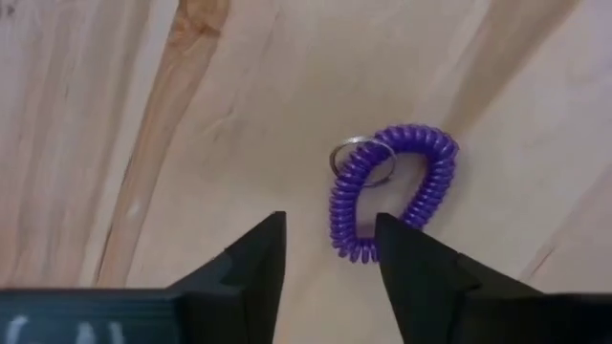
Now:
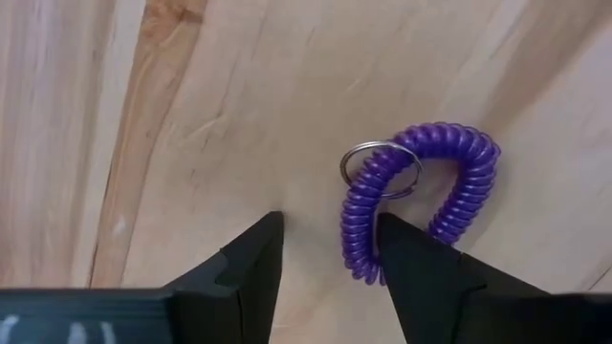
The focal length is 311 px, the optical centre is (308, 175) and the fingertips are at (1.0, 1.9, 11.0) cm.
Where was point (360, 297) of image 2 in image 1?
[344, 273]
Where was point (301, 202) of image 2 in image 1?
[294, 190]
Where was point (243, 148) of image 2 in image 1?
[246, 143]
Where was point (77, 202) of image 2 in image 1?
[100, 187]
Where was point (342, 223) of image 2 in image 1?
[330, 208]
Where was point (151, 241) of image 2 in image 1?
[162, 222]
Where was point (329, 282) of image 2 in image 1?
[318, 259]
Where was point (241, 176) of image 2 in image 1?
[244, 167]
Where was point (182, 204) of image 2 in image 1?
[191, 191]
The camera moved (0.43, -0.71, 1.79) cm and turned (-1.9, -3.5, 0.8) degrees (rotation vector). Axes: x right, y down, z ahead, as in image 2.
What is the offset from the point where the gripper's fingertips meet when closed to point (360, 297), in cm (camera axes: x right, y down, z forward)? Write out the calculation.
Same point in image 1: (344, 273)
Lens distortion: small
Corrected for the turn = (344, 273) rotated by (1.9, 3.5, -0.8) degrees = (364, 262)
Disparity in y = 262 − 297 = -35 px
Pixels from centre = 262 − 175 = 87 px
Depth = (focal length × move down − pixels from centre × move ahead) ÷ disparity = (311 × (-0.71) − 87 × 1.79) ÷ (-35) = (-220.81 − 155.73) ÷ (-35) = -376.54 ÷ (-35) = 10.8 cm
Right of the camera = (x − centre x) × depth ÷ focal length = (360 − 308) × 10.8 ÷ 311 = 1.8 cm
Down from the camera = (y − centre y) × depth ÷ focal length = (297 − 175) × 10.8 ÷ 311 = 4.2 cm
Offset = (right, down, depth) − fingertips = (1.8, 4.2, 10.8) − (1.0, 1.9, 11.0) = (0.8, 2.3, -0.2) cm
If I closed now, would that point be between the fingertips? no
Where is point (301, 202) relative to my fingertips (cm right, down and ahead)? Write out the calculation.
Same point in image 1: (294, 190)
Lens distortion: small
Corrected for the turn = (294, 190) rotated by (1.9, 3.5, -0.8) degrees = (313, 180)
Disparity in y = 180 − 202 = -22 px
Pixels from centre = 180 − 175 = 5 px
Depth = (focal length × move down − pixels from centre × move ahead) ÷ disparity = (311 × (-0.71) − 5 × 1.79) ÷ (-22) = (-220.81 − 8.95) ÷ (-22) = -229.76 ÷ (-22) = 10.4 cm
Right of the camera = (x − centre x) × depth ÷ focal length = (301 − 308) × 10.4 ÷ 311 = -0.2 cm
Down from the camera = (y − centre y) × depth ÷ focal length = (202 − 175) × 10.4 ÷ 311 = 0.9 cm
Offset = (right, down, depth) − fingertips = (-0.2, 0.9, 10.4) − (1.0, 1.9, 11.0) = (-1.2, -1.0, -0.6) cm
If I closed now, would that point be between the fingertips? maybe
